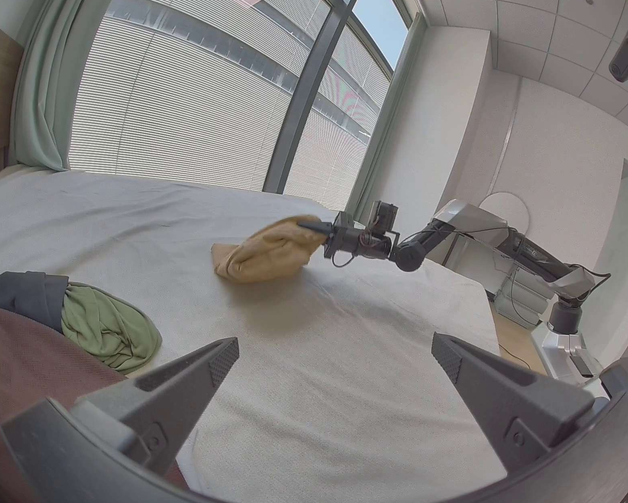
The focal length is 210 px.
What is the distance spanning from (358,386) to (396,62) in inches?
114.13

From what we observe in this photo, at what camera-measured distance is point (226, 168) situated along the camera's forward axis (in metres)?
1.263

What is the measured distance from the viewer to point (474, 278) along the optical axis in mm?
2215

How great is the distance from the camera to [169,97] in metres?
0.784

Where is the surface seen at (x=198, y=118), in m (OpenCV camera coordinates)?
(-0.667, -0.731, 0.967)

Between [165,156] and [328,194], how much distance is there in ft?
4.806

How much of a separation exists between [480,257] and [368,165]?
1821 millimetres

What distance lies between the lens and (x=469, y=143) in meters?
1.816

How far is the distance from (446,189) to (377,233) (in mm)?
1889

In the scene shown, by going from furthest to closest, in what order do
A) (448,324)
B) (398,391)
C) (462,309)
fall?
(462,309)
(448,324)
(398,391)

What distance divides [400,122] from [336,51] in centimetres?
99.3

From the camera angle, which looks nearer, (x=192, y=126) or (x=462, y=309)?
(x=462, y=309)

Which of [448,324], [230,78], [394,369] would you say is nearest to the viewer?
[394,369]

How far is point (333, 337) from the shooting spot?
1.167 feet

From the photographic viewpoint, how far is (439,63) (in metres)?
1.462

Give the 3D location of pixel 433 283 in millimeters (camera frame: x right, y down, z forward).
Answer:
(475, 134, 754)

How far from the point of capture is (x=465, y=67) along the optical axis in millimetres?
1329

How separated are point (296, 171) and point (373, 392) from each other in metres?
1.615

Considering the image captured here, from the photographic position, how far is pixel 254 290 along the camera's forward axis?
0.400 m

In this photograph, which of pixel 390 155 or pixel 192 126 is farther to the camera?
pixel 390 155

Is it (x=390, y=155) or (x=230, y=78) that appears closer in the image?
(x=230, y=78)

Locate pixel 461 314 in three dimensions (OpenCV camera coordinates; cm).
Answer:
(47.6, 21.6, 57.4)

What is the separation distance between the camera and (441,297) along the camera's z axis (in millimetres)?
655
